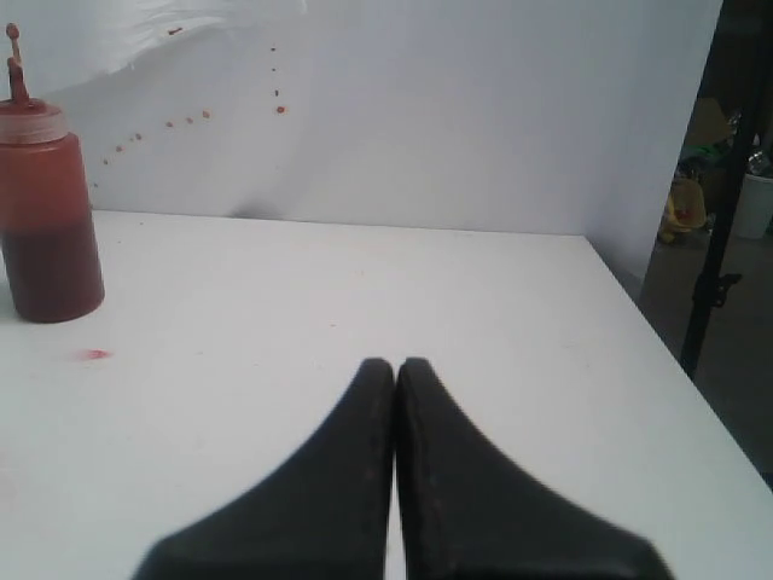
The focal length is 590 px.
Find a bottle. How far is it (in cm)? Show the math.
Location: (45, 212)
Edge pixels: (16, 47), (61, 321)
Apparent size = √((61 − 16)² + (321 − 47)²) = 278 px
Actual size ≈ 22.6 cm
Depth = focal length × actual size / apparent size = 590 × 22.6 / 278 = 48.0 cm
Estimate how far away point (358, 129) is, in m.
0.685
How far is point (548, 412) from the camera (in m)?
0.436
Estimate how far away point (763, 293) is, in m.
2.239
